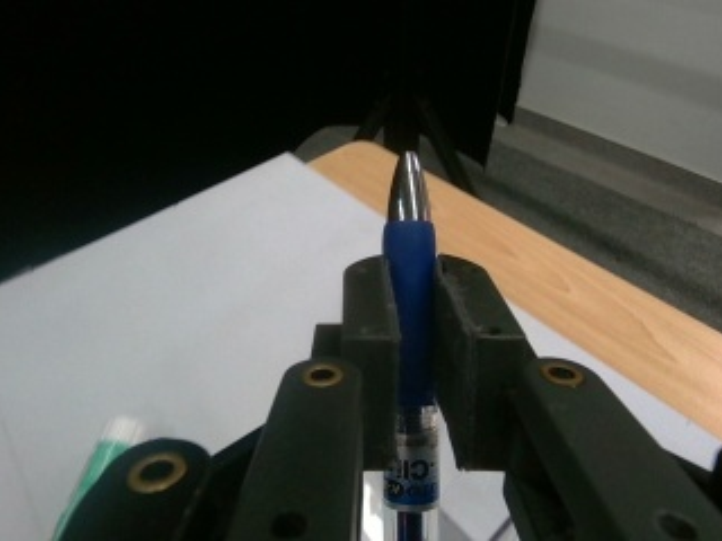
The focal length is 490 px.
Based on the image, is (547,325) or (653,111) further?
(653,111)

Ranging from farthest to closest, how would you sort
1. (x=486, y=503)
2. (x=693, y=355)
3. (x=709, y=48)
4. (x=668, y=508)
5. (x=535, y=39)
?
(x=535, y=39), (x=709, y=48), (x=693, y=355), (x=486, y=503), (x=668, y=508)

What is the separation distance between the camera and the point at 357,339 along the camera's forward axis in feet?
0.252

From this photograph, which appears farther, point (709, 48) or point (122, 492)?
point (709, 48)

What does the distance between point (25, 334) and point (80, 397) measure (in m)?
0.078

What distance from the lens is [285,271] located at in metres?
0.377

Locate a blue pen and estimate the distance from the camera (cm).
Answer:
(409, 242), 10.5 cm

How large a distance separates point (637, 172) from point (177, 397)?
5.304 feet

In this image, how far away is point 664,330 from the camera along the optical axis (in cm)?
34.6

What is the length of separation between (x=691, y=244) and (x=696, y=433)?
1.271 meters

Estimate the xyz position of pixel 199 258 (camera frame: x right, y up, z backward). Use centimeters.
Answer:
(-12.8, 1.0, -39.3)

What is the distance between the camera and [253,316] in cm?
34.6

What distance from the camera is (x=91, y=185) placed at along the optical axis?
87.9 centimetres

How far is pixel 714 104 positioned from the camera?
4.269 feet

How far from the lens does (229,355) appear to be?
0.324 metres

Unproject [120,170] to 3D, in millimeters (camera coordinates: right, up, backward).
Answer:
(-445, 186, -911)

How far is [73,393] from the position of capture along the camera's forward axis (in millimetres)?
308

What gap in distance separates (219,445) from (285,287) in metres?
0.125
